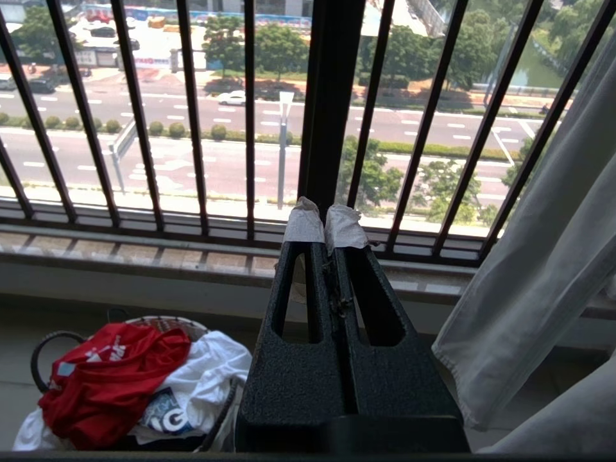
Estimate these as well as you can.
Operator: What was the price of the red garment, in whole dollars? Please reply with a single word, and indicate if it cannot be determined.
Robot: Unknown
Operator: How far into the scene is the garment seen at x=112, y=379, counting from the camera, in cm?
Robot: 72.9 centimetres
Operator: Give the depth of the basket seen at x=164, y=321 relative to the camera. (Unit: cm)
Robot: 91.6 centimetres
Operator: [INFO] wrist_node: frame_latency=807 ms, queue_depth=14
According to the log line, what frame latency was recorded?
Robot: It was 807 ms.
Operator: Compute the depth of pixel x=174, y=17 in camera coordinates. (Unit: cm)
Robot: 79.0 centimetres
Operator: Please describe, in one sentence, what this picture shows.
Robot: The picture shows a black gripper with white-wrapped tips in front of a barred window overlooking a tree-lined road, with a pile of red and white clothing at the lower left and a pale curtain at the right.
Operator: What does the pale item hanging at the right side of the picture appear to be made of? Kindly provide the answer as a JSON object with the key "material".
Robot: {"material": "fabric"}
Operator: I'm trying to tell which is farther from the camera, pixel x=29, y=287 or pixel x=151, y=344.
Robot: pixel x=29, y=287
